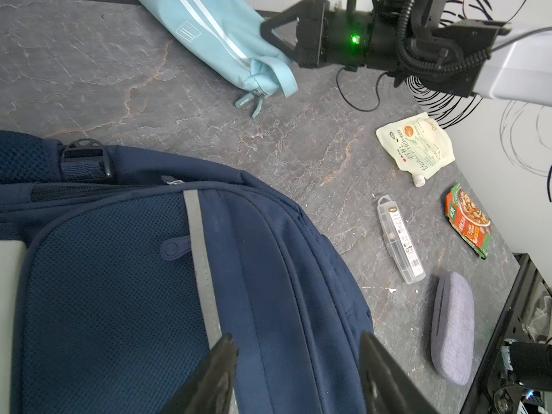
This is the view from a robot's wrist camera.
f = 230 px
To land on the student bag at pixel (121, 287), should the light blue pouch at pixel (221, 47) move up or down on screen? down
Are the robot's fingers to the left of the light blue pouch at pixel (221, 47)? nope
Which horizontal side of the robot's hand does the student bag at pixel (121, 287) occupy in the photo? left
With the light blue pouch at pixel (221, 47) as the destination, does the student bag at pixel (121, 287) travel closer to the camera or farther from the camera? farther
